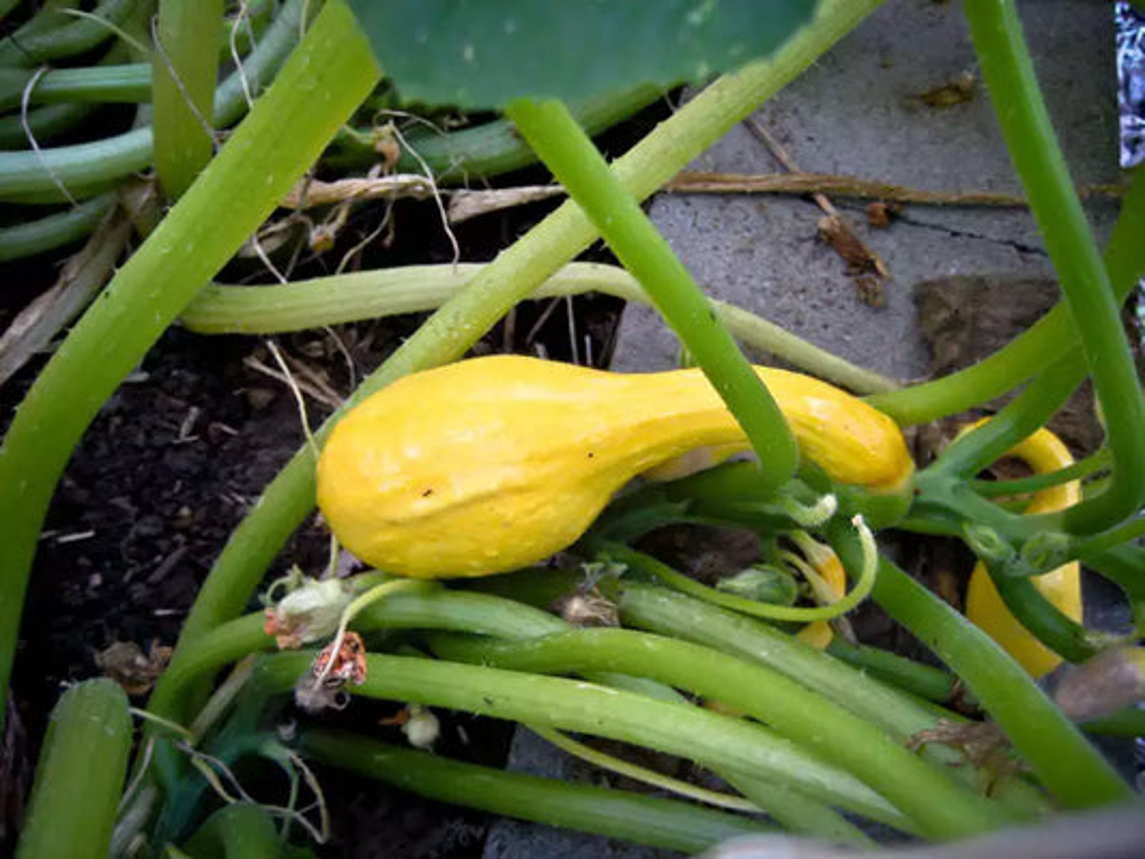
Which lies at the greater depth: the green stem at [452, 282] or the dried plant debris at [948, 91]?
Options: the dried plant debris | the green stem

the dried plant debris

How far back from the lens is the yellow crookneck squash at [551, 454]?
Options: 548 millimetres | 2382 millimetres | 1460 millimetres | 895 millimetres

548 millimetres

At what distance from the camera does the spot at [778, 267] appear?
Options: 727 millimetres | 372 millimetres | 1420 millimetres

727 millimetres

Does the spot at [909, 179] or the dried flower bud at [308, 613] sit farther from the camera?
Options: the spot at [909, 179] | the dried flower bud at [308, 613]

the spot at [909, 179]

